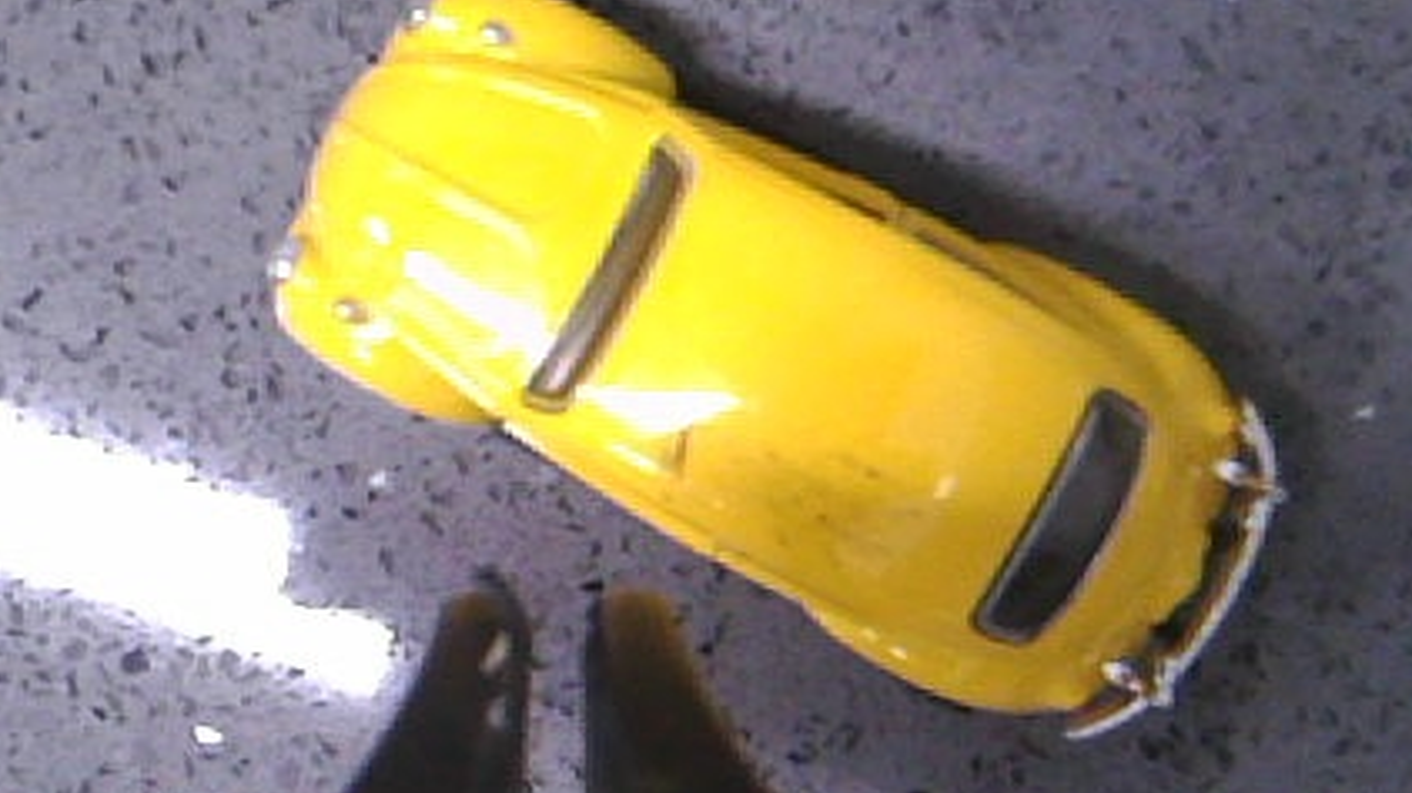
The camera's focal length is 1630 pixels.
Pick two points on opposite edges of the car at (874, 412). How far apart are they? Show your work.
True size ≈ 10.9 cm
Endpoints: (336, 120), (1230, 605)
Apparent size = √((1230 - 336)² + (605 - 120)²) = 1017 px
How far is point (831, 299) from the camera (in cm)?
15.7
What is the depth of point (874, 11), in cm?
19.4
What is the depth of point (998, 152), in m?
0.192
